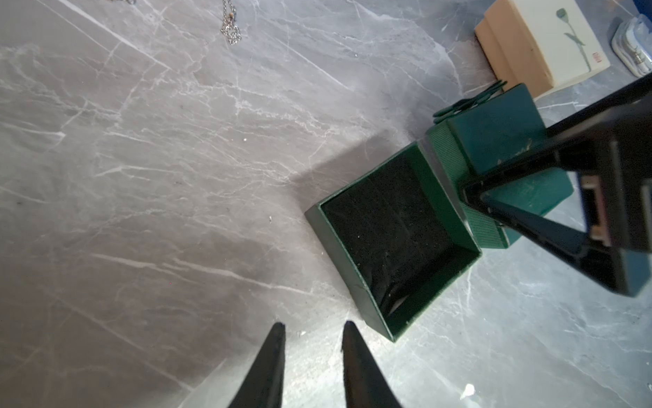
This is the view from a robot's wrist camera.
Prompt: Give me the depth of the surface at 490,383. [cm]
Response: Maybe 18 centimeters.

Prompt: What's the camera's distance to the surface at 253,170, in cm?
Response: Approximately 15 centimeters.

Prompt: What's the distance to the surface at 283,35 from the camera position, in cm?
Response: 18 centimeters or so.

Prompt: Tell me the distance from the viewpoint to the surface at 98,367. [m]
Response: The surface at 98,367 sits about 0.12 meters away.

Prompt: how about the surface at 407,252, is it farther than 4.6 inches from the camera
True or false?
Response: True.

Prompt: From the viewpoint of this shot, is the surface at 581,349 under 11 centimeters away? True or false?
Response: False.

